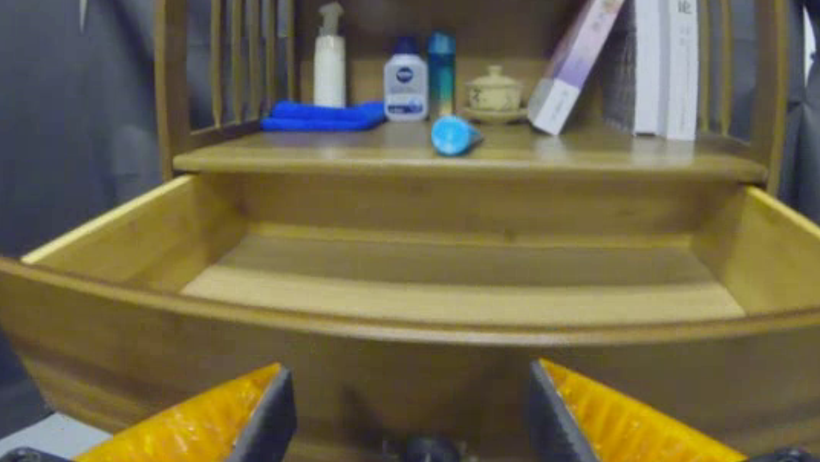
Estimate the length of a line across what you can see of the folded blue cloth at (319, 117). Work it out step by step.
Actual size ≈ 14.9 cm
Endpoints: (266, 117), (384, 117)
Apparent size = 384 - 266 = 118 px
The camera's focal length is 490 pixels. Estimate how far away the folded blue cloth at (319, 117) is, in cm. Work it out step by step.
Depth = focal length * actual size / apparent size = 490 * 14.9 / 118 = 61.9 cm
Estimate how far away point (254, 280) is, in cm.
41.6
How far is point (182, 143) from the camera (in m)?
0.428
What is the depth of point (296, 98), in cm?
71.8
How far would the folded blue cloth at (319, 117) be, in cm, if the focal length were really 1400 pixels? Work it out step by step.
Depth = focal length * actual size / apparent size = 1400 * 14.9 / 118 = 176.8 cm
